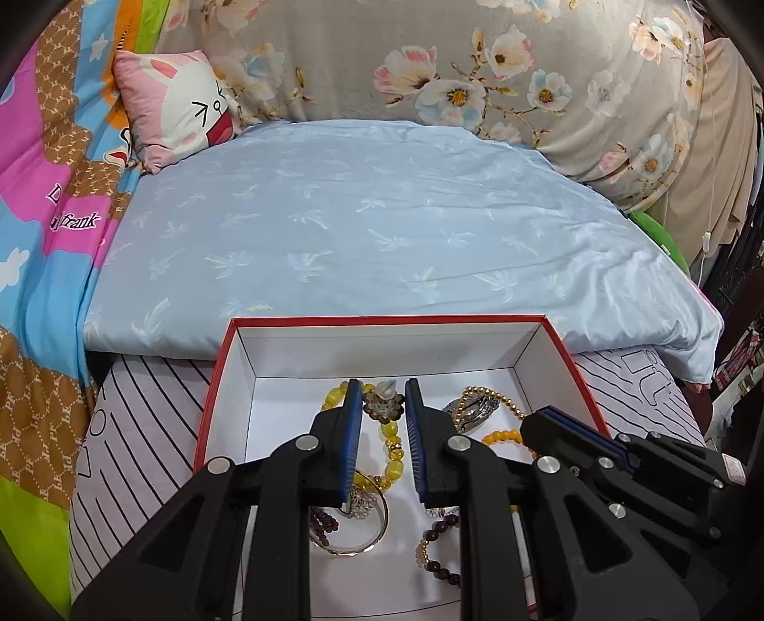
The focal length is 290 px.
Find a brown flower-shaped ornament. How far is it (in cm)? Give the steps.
Pixel: (382, 409)
Edge pixels: (381, 381), (386, 423)
Apparent span = sqrt((386 - 381)**2 + (423 - 381)**2) = 42 px
Physical span ~ 1.9 cm
Depth = focal length * physical span / apparent span = 290 * 1.9 / 42 = 13.1 cm
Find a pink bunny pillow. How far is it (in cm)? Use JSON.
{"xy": [182, 105], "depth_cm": 43.3}
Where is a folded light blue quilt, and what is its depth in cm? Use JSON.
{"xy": [358, 215], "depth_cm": 34.5}
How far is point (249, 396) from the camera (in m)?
0.192
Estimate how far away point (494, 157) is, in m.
0.701
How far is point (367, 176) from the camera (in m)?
0.462
